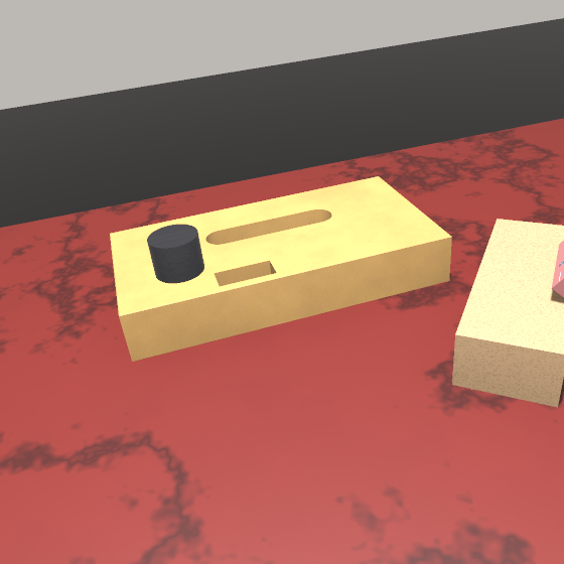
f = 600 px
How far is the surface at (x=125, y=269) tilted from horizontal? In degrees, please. 0
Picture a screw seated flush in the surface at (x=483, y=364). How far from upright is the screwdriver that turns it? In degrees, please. 90
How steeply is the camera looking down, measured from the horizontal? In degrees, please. 32
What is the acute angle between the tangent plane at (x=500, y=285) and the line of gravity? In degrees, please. 90
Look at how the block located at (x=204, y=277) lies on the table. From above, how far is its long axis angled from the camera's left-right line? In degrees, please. 16
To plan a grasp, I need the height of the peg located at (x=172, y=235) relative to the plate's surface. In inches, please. 1
